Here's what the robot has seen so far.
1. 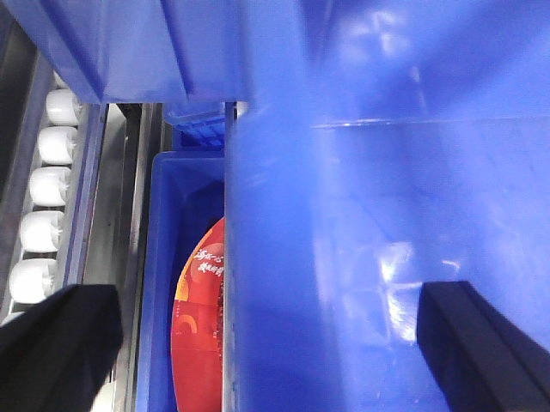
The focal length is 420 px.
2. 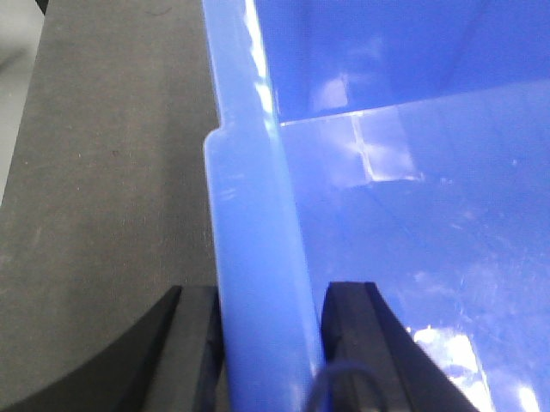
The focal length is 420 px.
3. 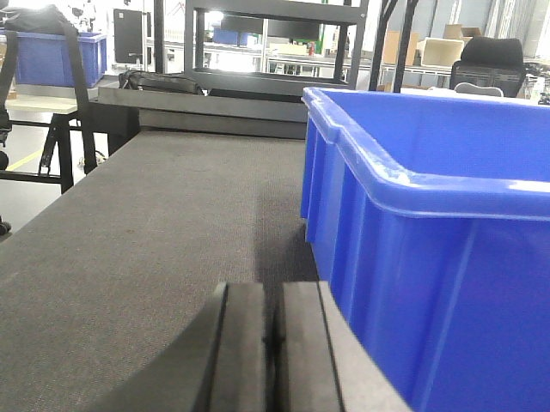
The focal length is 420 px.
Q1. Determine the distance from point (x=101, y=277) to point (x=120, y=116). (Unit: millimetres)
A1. 998 mm.

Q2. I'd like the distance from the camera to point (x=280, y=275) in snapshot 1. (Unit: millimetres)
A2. 112 mm.

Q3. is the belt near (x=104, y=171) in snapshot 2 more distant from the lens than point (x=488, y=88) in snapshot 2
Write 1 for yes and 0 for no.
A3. 1

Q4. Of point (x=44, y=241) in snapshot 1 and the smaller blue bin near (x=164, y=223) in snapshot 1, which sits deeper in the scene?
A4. The smaller blue bin near (x=164, y=223) in snapshot 1.

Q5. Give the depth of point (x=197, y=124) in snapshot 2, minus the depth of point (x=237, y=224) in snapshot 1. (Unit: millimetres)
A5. 396 mm.

